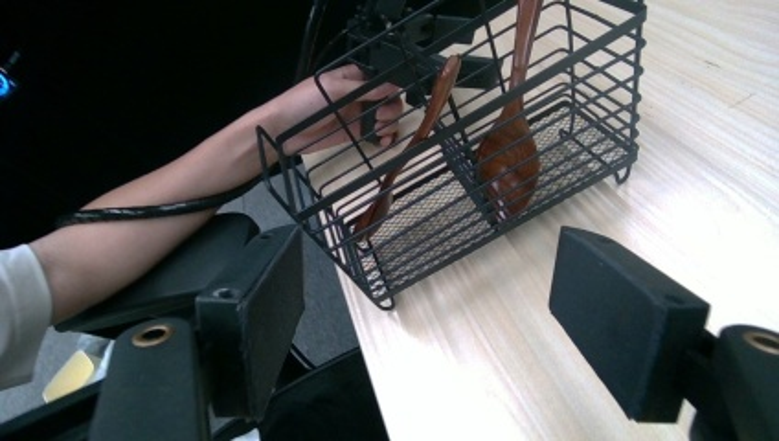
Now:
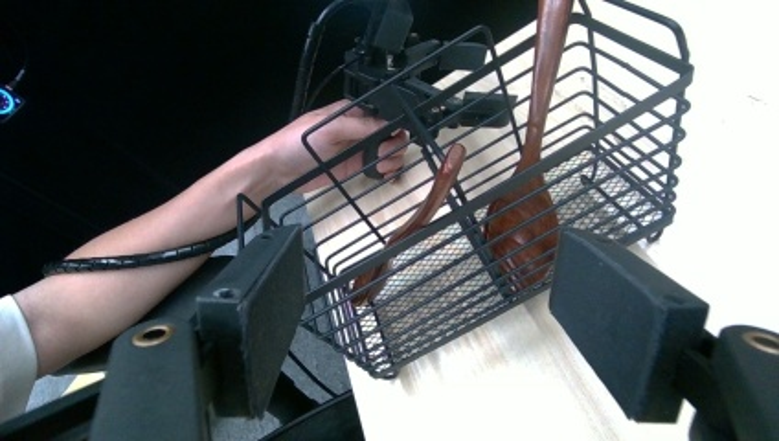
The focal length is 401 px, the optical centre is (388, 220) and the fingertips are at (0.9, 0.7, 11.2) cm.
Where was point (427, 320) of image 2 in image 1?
[420, 255]
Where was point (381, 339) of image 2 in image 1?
[380, 275]
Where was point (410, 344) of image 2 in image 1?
[406, 278]
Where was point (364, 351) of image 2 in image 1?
[365, 284]
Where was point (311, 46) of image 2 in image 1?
[316, 14]
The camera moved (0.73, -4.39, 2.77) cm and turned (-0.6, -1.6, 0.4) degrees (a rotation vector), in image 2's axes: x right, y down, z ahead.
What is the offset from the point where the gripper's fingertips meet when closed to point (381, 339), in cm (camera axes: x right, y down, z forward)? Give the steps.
Match in image 1: (380, 275)
Lens distortion: small
Without the rotation = (380, 275) rotated by (0.6, 1.6, -0.4) degrees = (392, 271)
Disparity in y = 271 - 339 = -68 px
Pixels from centre = 271 - 220 = 51 px
Depth = (focal length × move down - pixels from centre × move ahead) / disparity = (401 × (-4.39) - 51 × 2.77) / (-68) = (-1760.39 - 141.27) / (-68) = -1901.66 / (-68) = 28.0 cm
Right of the camera = (x - centre x) × depth / focal length = (381 - 388) × 28.0 / 401 = -0.5 cm
Down from the camera = (y - centre y) × depth / focal length = (339 - 220) × 28.0 / 401 = 8.3 cm
Offset = (right, down, depth) - fingertips = (-0.5, 8.3, 28.0) - (0.9, 0.7, 11.2) = (-1.4, 7.6, 16.8) cm
Between the fingers? no
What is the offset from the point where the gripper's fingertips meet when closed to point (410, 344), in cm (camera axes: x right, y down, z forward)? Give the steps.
Match in image 1: (406, 278)
Lens distortion: small
Without the rotation = (406, 278) rotated by (0.6, 1.6, -0.4) degrees = (418, 274)
Disparity in y = 274 - 344 = -70 px
Pixels from centre = 274 - 220 = 54 px
Depth = (focal length × move down - pixels from centre × move ahead) / disparity = (401 × (-4.39) - 54 × 2.77) / (-70) = (-1760.39 - 149.58) / (-70) = -1909.97 / (-70) = 27.3 cm
Right of the camera = (x - centre x) × depth / focal length = (410 - 388) × 27.3 / 401 = 1.5 cm
Down from the camera = (y - centre y) × depth / focal length = (344 - 220) × 27.3 / 401 = 8.4 cm
Offset = (right, down, depth) - fingertips = (1.5, 8.4, 27.3) - (0.9, 0.7, 11.2) = (0.6, 7.7, 16.1) cm
Between the fingers? no
